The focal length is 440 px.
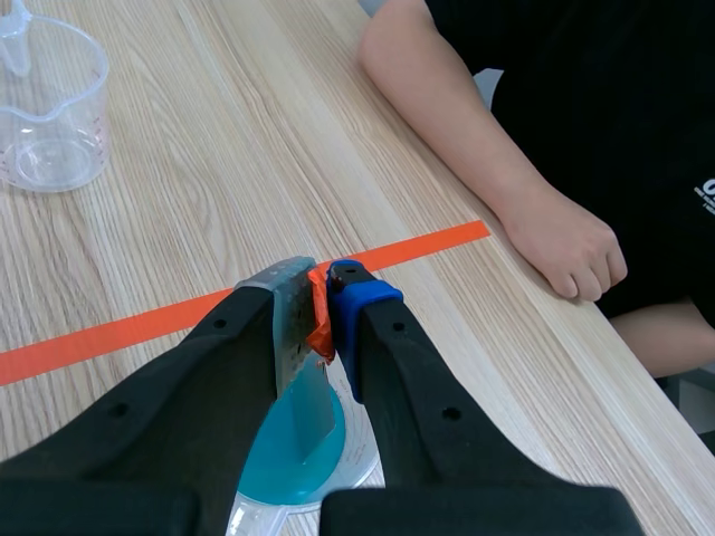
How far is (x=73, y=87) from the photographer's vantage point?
30.8cm

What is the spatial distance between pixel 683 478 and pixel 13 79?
59.2 cm

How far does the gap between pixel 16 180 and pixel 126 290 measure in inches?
4.11

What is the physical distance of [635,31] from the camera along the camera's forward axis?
40.4 centimetres

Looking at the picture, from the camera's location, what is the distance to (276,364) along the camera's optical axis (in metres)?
0.107

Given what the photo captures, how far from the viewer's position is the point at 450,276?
0.388 metres

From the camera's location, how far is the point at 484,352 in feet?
1.163

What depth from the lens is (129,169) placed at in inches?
13.51

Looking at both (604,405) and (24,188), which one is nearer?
(24,188)

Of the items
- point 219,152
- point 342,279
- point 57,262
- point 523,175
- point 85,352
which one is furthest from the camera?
point 523,175

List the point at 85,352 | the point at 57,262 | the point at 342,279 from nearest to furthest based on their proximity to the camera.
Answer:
1. the point at 342,279
2. the point at 85,352
3. the point at 57,262

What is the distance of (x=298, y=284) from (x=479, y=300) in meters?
0.292

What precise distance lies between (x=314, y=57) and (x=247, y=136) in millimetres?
166

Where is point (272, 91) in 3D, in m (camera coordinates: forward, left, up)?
(0.447, 0.096, 0.180)

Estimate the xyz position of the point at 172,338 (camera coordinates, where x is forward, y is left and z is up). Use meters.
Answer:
(0.283, 0.125, -0.047)

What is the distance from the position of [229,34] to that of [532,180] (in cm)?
36.0

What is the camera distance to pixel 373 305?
100 millimetres

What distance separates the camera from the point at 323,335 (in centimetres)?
11.8

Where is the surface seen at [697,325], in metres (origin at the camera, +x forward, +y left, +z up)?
(0.488, -0.377, -0.067)

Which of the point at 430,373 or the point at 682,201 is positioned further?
the point at 682,201

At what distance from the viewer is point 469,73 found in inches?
18.29

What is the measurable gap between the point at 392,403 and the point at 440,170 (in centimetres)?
41.0
